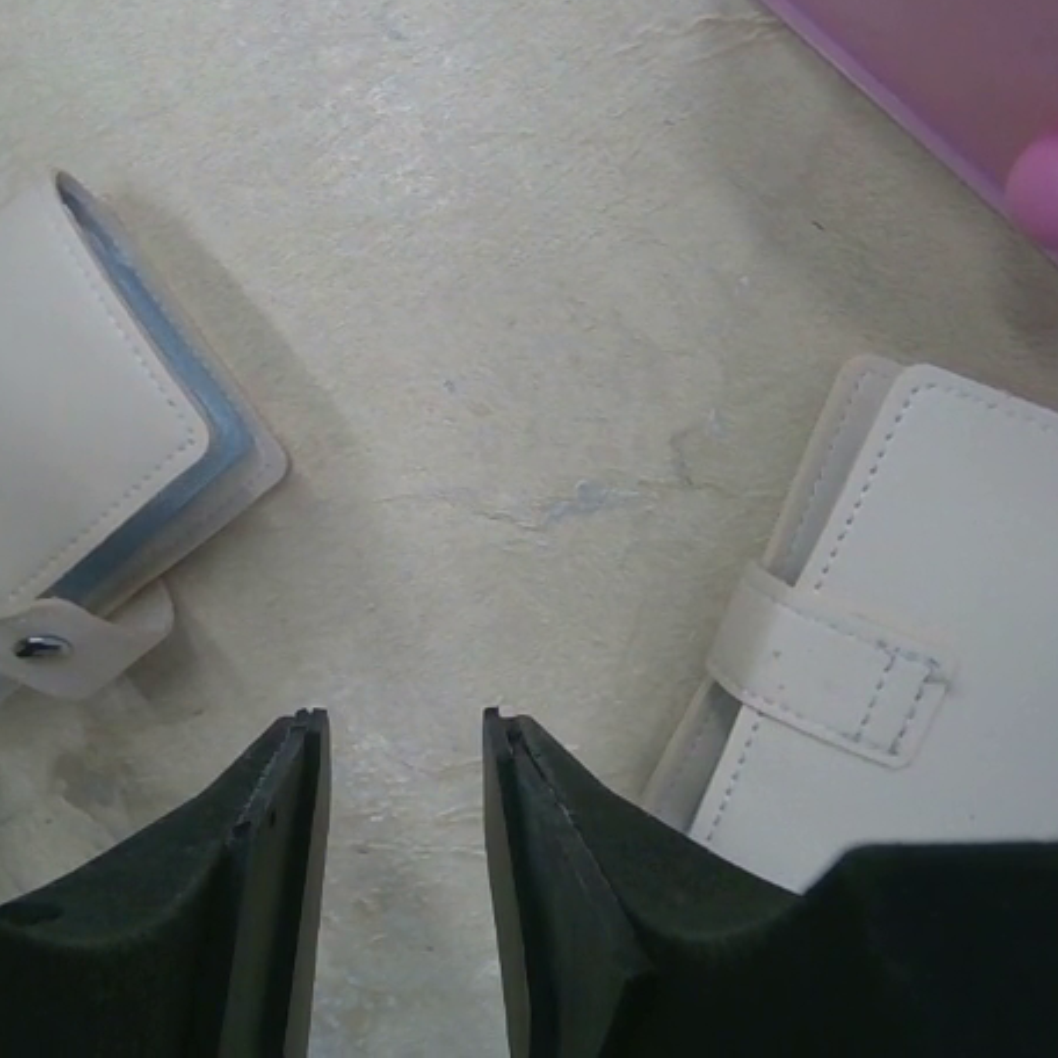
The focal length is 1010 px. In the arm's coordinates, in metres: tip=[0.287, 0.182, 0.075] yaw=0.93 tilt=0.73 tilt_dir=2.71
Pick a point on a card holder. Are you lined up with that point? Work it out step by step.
Card holder: at (977, 604)
Where the gripper would land if lowered straight down: (462, 675)
Offset right in the picture ≈ 0.089 m
Offset up in the picture ≈ 0.020 m
Picture right, in the arm's axes = (cos(yaw), sin(yaw)) = (cos(0.93), sin(0.93)) = (0.598, 0.802)
Picture up, in the arm's axes = (-sin(yaw), cos(yaw)) = (-0.802, 0.598)
Move = offset right * picture right + offset up * picture up = 0.089 * (0.598, 0.802) + 0.020 * (-0.802, 0.598) = (0.037, 0.083) m
Goal = tip + move = (0.287, 0.182) + (0.037, 0.083) = (0.324, 0.265) m
Distance to move = sqrt(0.037^2 + 0.083^2) = 0.091 m
Lined up (within 0.02 m)? 0.091 >= 0.02, so no
